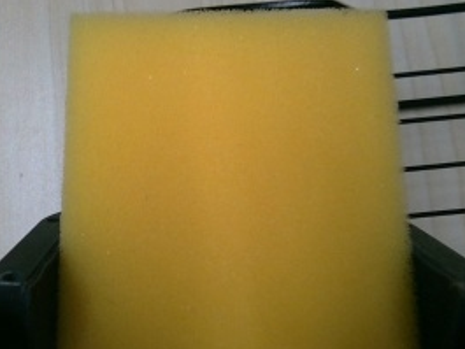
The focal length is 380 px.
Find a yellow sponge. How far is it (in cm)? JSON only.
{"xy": [234, 221], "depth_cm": 7.0}
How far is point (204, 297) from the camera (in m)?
0.070
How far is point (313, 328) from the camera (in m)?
0.069
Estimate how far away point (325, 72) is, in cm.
7.3
